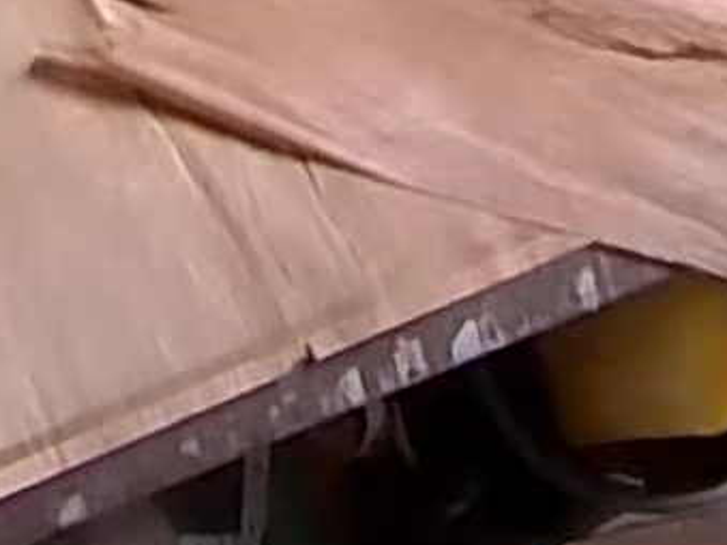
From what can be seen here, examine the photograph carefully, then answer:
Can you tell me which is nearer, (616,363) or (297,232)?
(297,232)

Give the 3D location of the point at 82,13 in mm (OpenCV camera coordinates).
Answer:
(-126, -116, 706)

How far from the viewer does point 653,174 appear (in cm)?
70.8

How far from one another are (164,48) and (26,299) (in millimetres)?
127

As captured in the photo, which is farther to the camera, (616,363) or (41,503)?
(616,363)

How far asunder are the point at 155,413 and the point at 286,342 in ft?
0.21

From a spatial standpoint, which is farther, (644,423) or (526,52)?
(644,423)

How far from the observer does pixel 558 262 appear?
0.70m

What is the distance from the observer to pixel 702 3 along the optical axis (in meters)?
0.71

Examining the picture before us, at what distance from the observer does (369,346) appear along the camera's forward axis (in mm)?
694

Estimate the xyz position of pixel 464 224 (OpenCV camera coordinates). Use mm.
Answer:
(44, -21, 697)

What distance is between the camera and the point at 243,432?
692 millimetres

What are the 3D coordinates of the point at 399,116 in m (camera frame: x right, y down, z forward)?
(0.016, -0.069, 0.703)

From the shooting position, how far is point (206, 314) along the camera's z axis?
0.69 metres

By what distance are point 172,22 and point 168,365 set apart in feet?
0.50

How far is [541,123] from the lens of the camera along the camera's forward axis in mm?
710

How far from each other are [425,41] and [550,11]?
0.06 metres

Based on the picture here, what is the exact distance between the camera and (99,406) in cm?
68.7

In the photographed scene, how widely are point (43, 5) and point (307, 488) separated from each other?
0.31 m

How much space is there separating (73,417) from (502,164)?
0.22m

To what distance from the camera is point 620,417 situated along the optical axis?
82.8 cm
